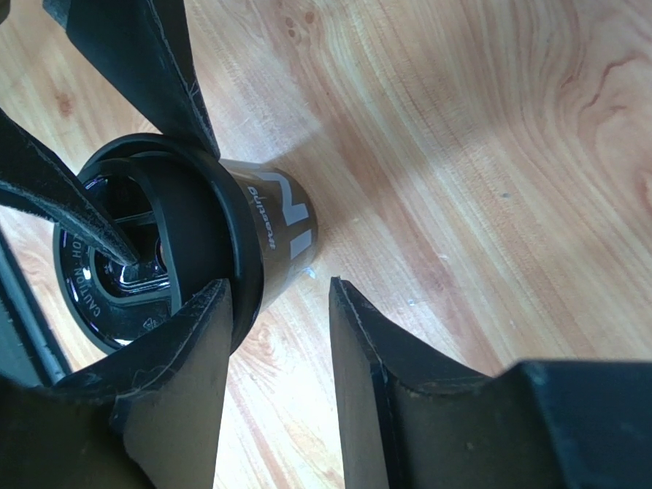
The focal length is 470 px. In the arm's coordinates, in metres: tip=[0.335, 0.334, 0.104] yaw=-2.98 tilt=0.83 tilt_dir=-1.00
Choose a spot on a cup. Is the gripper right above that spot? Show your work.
Cup: pixel (280, 220)
Where the gripper would land: (356, 244)
Gap right in the image ≈ -0.019 m
Gap up in the image ≈ 0.016 m
Image right, in the arm's axes = (cos(yaw), sin(yaw)) = (cos(-2.98), sin(-2.98)) = (-0.987, -0.161)
Image up, in the arm's axes = (-sin(yaw), cos(yaw)) = (0.161, -0.987)
Move = gap right * image right + gap up * image up = -0.019 * (-0.987, -0.161) + 0.016 * (0.161, -0.987) = (0.021, -0.013) m
Goal = tip + move = (0.335, 0.334) + (0.021, -0.013) = (0.356, 0.321) m
Distance to move = sqrt(0.021^2 + (-0.013)^2) = 0.025 m
Lined up (within 0.02 m)? 0.025 >= 0.02, so no
